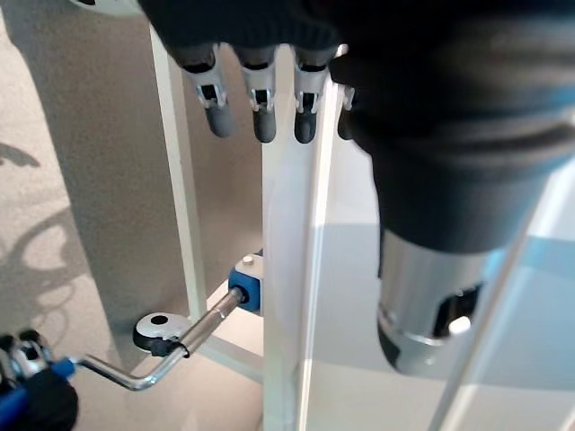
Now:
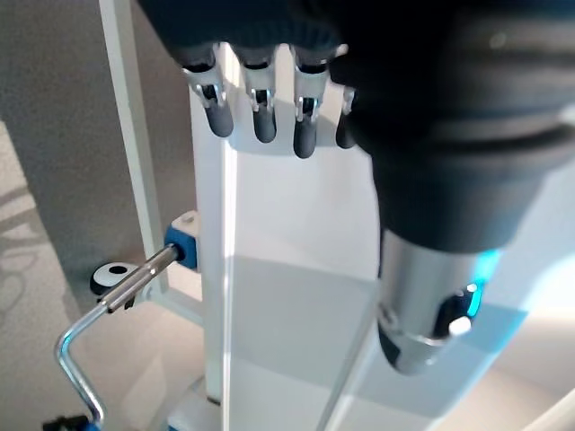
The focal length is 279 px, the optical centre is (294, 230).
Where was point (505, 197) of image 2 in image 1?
on the gripper
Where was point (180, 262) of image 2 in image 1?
[243, 306]
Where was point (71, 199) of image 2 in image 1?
[119, 252]
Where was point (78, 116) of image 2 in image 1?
[127, 174]
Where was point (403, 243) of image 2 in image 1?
on the gripper
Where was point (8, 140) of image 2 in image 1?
[65, 200]
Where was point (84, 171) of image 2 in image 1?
[131, 224]
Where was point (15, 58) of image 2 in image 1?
[74, 126]
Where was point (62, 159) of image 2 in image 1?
[112, 214]
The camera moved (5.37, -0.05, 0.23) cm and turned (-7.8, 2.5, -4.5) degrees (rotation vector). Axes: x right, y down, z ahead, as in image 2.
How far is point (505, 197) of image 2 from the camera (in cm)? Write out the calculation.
In image 1: it moves with the camera, so can't triangulate
Depth by eye ~ 5.4 cm
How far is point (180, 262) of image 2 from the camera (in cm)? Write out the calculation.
In image 1: (243, 306)
Lens distortion: small
Corrected for the turn = (243, 306) rotated by (7.8, -2.5, 4.5) degrees = (228, 262)
Shift in x = 228 - 180 = 48 px
Pixels from centre = 228 - 294 = -66 px
Depth = (focal length * move right - pixels from centre * move ahead) / shift = (279 * 5.37 - (-66) * 0.23) / 48 = (1498.23 - (-15.18)) / 48 = 1513.41 / 48 = 31.5 cm
